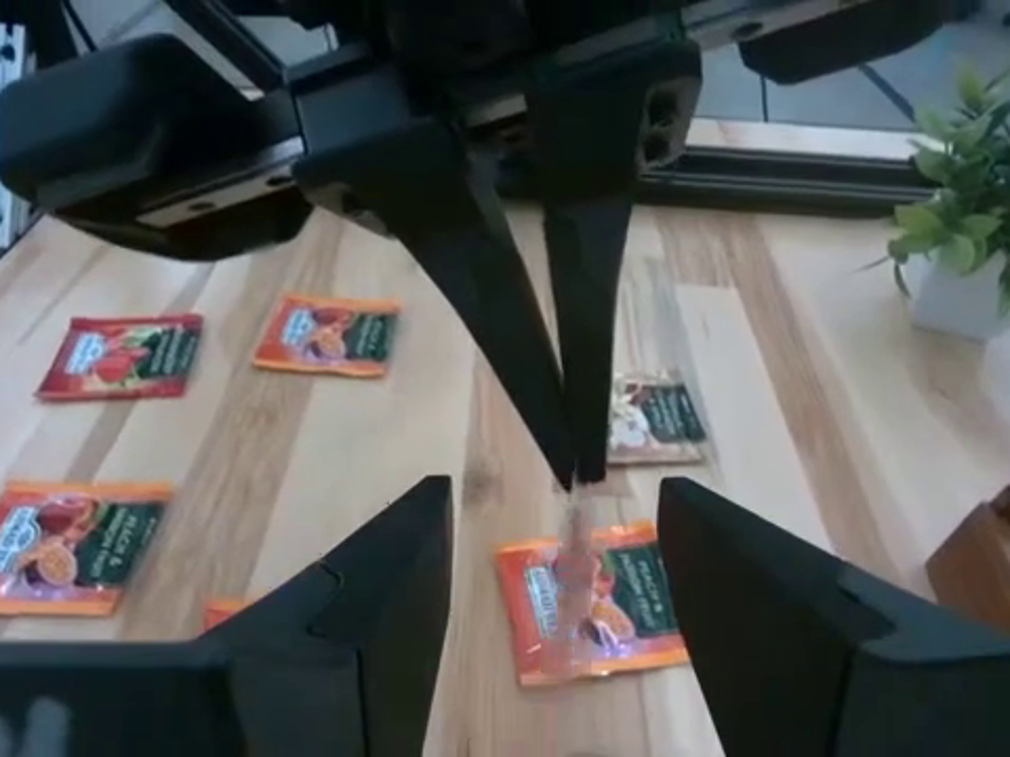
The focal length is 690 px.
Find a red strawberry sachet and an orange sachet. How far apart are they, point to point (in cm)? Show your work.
Red strawberry sachet: pixel (127, 356), depth ≈ 38.6 cm
Orange sachet: pixel (49, 564), depth ≈ 28.9 cm
Offset in the image plane ≈ 9.4 cm
Depth offset = 38.6 - 28.9 = 9.7 cm
Distance = sqrt(offset in the image plane^2 + depth offset^2) = sqrt(9.4^2 + 9.7^2) = 13.5 cm
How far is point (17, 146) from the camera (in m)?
0.127
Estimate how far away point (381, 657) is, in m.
0.064
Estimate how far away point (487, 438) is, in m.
0.358
